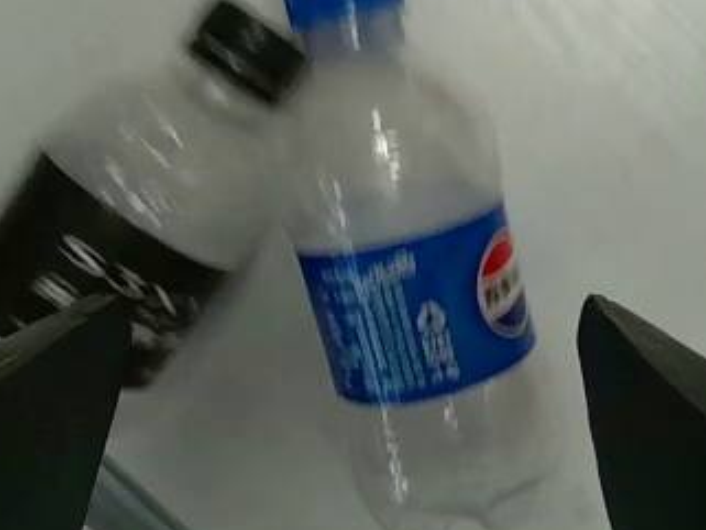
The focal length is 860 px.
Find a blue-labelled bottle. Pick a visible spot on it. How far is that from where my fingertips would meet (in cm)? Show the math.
Where the fingertips would meet: pixel (351, 318), depth ≈ 14.9 cm
Blue-labelled bottle: pixel (394, 210), depth ≈ 20.6 cm
Ahead = object depth - fingertip depth = 20.6 - 14.9 = 5.7 cm
Right of the fingertips ≈ 0.8 cm
Down from the fingertips ≈ -1.9 cm
Straight-line distance = √(ahead² + right² + down²) = √(5.7² + 0.8² + (-1.9)²) = 6.1 cm
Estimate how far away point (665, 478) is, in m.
0.106
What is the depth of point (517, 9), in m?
0.248
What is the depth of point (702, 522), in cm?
9.3
